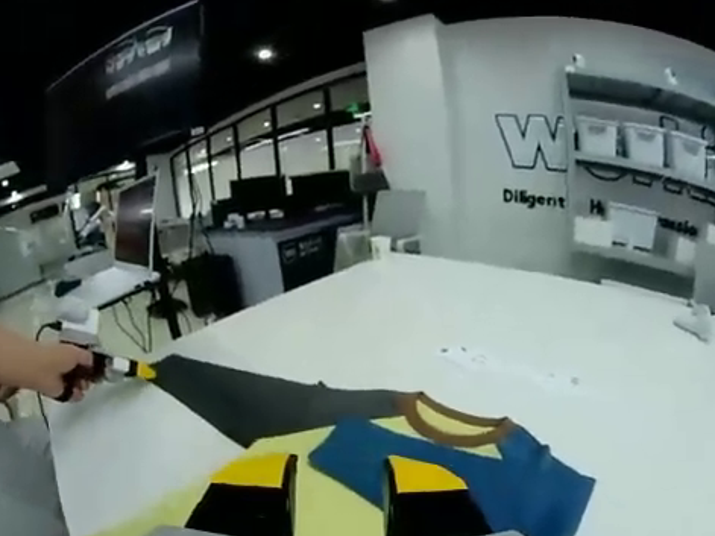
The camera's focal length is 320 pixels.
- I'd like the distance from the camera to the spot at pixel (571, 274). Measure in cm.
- 206.6 cm
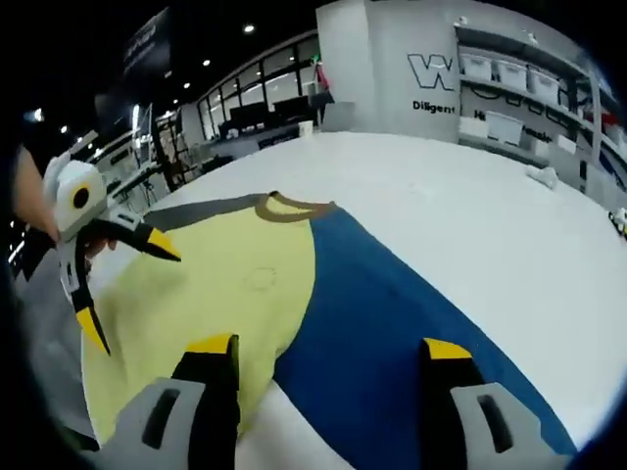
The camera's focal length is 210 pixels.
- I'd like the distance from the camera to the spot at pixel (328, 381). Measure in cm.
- 11.0 cm
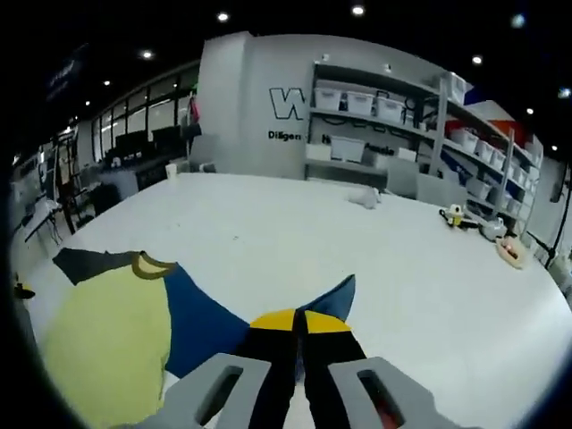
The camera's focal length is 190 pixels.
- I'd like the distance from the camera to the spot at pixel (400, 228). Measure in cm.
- 57.6 cm
